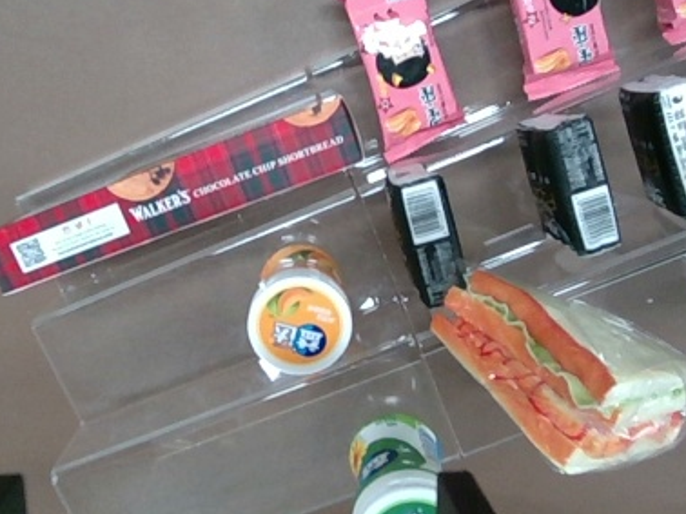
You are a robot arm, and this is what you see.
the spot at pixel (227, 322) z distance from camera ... 0.532 meters
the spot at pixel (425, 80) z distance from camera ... 0.442 meters
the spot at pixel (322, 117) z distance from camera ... 0.399 meters
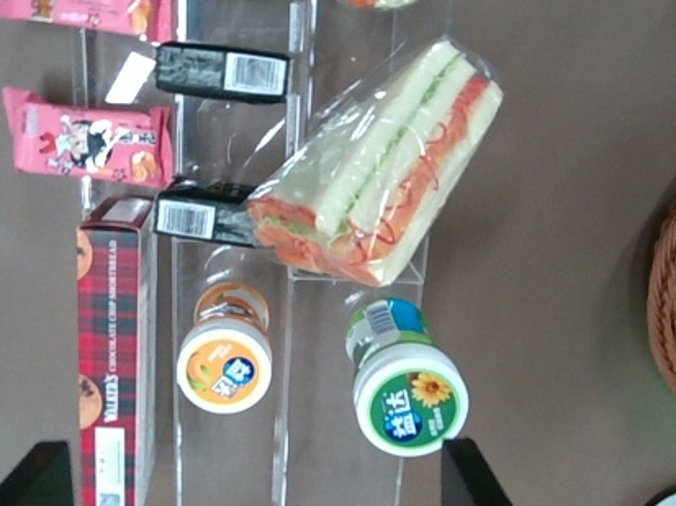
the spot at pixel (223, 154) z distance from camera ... 0.481 meters
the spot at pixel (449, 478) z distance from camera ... 0.132 meters
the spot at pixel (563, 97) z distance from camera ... 0.501 meters
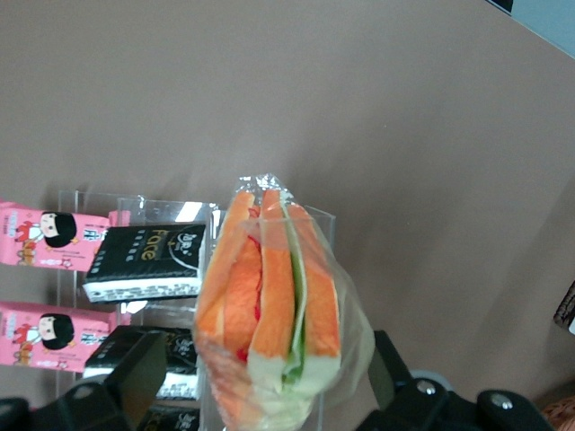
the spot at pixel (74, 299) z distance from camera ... 0.355 meters
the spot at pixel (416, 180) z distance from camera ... 0.365 meters
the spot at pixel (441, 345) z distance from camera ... 0.381 meters
